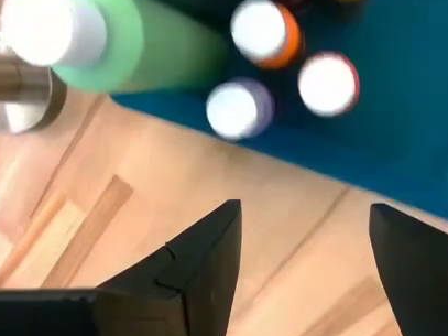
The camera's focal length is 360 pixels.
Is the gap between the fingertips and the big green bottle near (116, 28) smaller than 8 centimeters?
no
